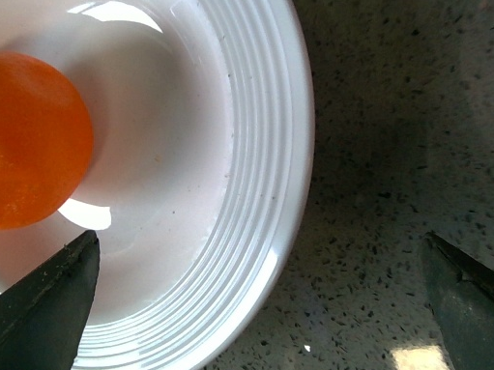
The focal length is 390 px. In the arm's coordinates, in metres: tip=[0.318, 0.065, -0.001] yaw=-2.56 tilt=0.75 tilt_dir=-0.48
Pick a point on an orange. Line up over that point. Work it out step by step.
Orange: at (7, 138)
Spot straight below the gripper: (280, 237)
Error right in the picture ≈ -0.092 m
Error up in the picture ≈ 0.032 m
Picture right, in the arm's axes = (cos(yaw), sin(yaw)) = (cos(-2.56), sin(-2.56)) = (-0.836, -0.549)
Picture up, in the arm's axes = (-sin(yaw), cos(yaw)) = (0.549, -0.836)
Move = error right · picture right + error up · picture up = -0.092 · (-0.836, -0.549) + 0.032 · (0.549, -0.836) = (0.094, 0.024) m
Target = tip + move = (0.318, 0.065) + (0.094, 0.024) = (0.412, 0.089) m
Distance to move = √(0.094² + 0.024²) = 0.097 m
Lined up before the move (within 0.02 m)? 0.097 ≥ 0.02, so no
